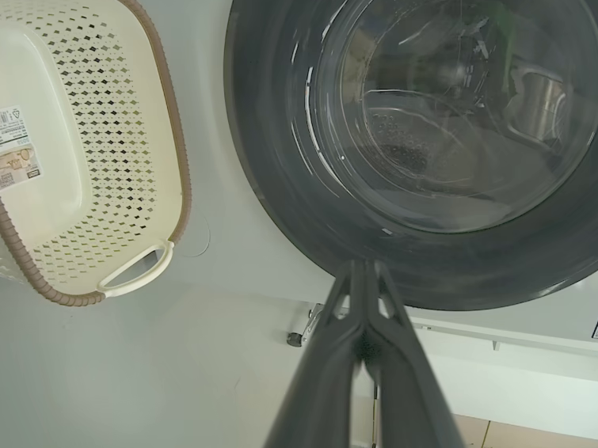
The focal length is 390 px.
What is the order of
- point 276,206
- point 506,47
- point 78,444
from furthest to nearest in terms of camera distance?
point 78,444 → point 276,206 → point 506,47

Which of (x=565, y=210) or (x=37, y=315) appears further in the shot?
(x=37, y=315)

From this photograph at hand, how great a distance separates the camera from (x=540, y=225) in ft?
1.280

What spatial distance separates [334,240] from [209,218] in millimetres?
189

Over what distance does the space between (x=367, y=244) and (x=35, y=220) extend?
399mm

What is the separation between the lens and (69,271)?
44.5cm

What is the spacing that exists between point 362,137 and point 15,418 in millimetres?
545

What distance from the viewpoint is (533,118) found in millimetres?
379

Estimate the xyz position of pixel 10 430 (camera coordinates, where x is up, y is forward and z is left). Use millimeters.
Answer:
(-250, 511, 346)

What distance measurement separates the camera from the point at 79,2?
1.305ft

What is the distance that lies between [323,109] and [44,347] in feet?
1.541

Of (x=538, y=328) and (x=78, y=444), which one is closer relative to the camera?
(x=538, y=328)

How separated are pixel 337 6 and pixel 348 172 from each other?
0.617ft

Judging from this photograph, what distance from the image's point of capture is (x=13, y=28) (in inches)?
17.13

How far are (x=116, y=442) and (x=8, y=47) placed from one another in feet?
1.976

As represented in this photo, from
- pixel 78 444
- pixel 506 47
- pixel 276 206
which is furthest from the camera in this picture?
pixel 78 444

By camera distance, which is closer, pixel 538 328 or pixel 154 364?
pixel 538 328

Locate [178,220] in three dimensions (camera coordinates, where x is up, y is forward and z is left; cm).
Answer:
(0.4, 51.7, 14.9)

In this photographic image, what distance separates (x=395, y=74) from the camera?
42.6cm

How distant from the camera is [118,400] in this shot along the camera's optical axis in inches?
26.84

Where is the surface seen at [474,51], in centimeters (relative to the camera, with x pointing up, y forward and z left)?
(18.5, 38.3, -18.7)

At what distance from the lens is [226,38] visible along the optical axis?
1.333 ft

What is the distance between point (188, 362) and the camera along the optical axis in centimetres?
87.0
